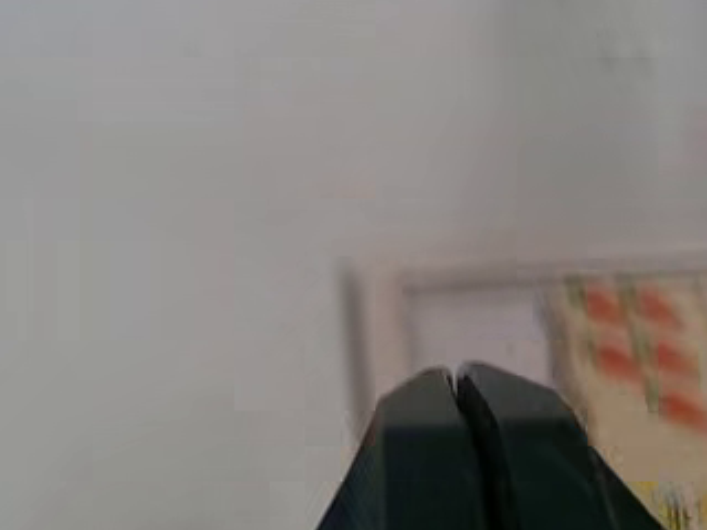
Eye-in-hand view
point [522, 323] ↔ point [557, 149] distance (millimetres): 54
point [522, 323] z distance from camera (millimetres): 178
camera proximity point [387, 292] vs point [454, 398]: point [454, 398]
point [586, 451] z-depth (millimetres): 73
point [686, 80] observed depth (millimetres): 229
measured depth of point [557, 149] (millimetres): 212
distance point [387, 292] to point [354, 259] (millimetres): 11
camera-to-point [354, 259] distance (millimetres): 189
